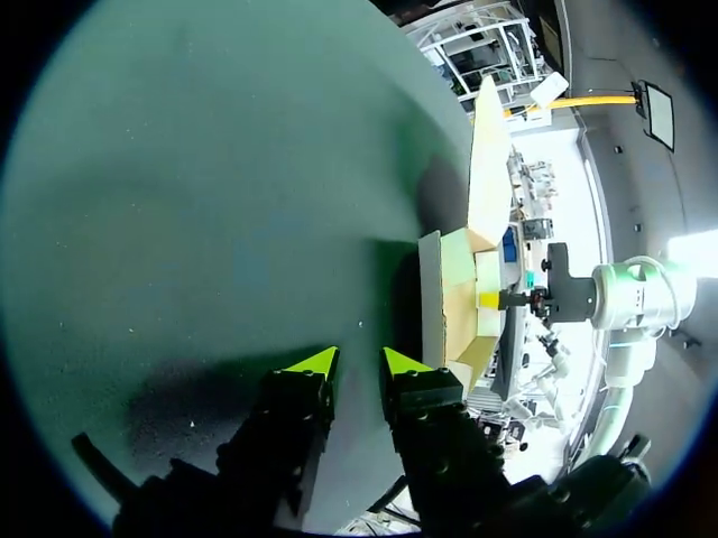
Q1. Distance of the spot at pixel 541,207 from the lens?
A1. 358.5 centimetres

Q2. What is the distance between the camera and the box at 458,303?
A2. 26.0 centimetres

Q3. The spot at pixel 236,281 closer than the spot at pixel 387,204?
A3. Yes

Q4. Which sits closer to the camera, the spot at pixel 281,145 or the spot at pixel 518,191, in this frame?
A4. The spot at pixel 281,145

Q5. Can you measure the spot at pixel 387,204 to the box at 458,303?
A5. 16.0 centimetres

Q6. Judge whether the spot at pixel 313,127 lies more than 8.7 centimetres away from the camera.
A6. Yes

